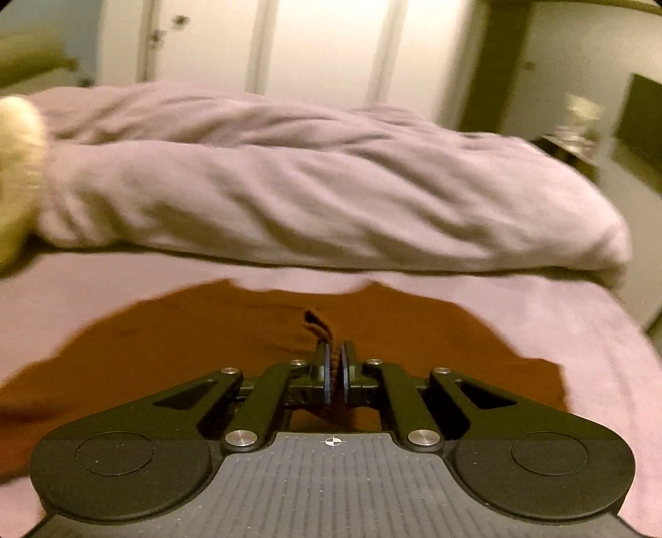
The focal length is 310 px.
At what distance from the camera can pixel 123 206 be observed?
34.2cm

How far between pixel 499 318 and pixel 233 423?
0.418 meters

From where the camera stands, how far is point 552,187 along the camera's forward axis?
17.40 inches

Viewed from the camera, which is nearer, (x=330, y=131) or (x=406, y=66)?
(x=330, y=131)

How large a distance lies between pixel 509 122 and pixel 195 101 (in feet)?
10.121

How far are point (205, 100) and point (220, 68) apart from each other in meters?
1.538

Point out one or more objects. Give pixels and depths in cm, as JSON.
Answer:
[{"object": "dark side table", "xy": [575, 149], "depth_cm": 144.9}, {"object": "rumpled pink duvet", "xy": [310, 186], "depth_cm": 39.4}]

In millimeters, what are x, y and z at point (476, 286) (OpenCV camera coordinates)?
(222, 18, 438)

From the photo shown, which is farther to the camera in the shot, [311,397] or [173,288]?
[173,288]

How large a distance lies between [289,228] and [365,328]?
15.4 cm

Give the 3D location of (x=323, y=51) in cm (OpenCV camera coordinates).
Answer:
(-4.8, -140.1, 159.0)

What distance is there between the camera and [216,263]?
39.2cm

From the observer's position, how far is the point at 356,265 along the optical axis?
0.416 metres

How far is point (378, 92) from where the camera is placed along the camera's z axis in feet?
5.909

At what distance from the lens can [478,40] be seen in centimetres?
260.1

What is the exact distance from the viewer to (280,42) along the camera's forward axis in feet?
4.999

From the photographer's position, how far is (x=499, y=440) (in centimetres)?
5.4

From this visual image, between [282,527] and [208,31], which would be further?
[208,31]
